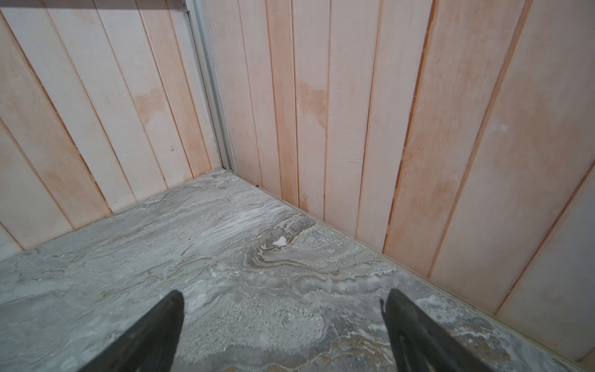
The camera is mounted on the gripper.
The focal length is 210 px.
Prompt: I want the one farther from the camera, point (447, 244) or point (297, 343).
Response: point (447, 244)

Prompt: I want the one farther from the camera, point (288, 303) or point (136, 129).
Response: point (136, 129)

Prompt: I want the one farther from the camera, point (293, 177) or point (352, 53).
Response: point (293, 177)

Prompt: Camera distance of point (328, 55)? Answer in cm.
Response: 28.8

